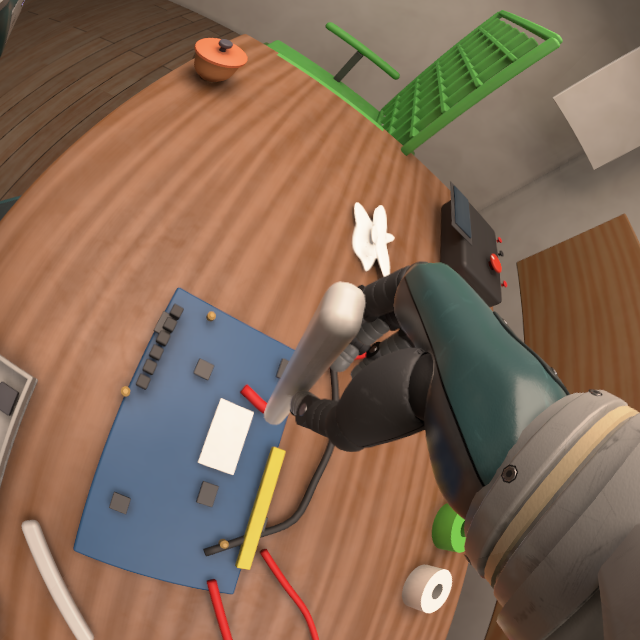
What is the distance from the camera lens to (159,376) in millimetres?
370

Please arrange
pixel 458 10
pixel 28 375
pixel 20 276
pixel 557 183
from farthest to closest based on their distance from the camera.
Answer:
pixel 557 183, pixel 458 10, pixel 20 276, pixel 28 375

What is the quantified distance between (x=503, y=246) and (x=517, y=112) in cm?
113.2

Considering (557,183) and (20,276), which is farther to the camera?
(557,183)

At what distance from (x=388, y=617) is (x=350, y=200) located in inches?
34.56

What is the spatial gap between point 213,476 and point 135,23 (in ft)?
8.869

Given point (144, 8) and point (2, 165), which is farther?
point (144, 8)

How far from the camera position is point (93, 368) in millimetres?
331

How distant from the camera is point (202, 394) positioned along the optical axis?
1.298ft

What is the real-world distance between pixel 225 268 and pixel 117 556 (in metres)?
0.429

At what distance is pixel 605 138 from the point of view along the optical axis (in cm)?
124.1

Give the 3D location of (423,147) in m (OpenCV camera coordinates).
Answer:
(0.892, -1.486, 2.449)

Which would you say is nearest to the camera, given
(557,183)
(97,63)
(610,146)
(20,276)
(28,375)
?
(28,375)

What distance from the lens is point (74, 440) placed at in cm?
29.2

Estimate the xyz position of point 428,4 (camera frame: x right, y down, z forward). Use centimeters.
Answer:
(73.6, -214.1, 138.6)

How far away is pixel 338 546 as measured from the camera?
437 mm

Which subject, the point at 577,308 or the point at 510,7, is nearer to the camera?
the point at 577,308

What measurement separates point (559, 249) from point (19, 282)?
156.3 centimetres

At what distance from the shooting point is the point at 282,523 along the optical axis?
392mm

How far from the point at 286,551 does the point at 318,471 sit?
5.31 inches

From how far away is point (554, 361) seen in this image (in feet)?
2.942

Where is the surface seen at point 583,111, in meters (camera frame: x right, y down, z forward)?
(1.545, -1.223, 1.187)

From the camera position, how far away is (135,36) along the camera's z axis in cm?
130.7
